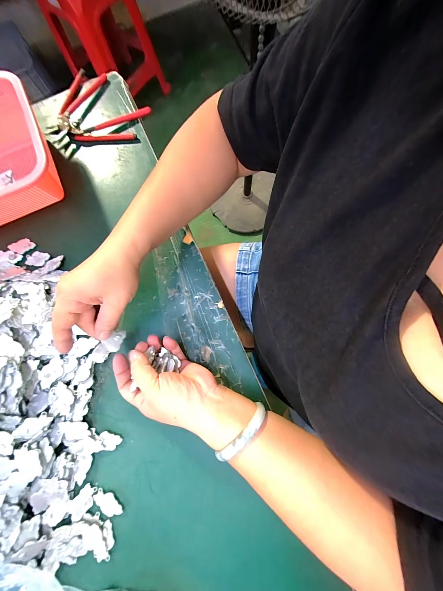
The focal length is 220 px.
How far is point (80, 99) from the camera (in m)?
0.35
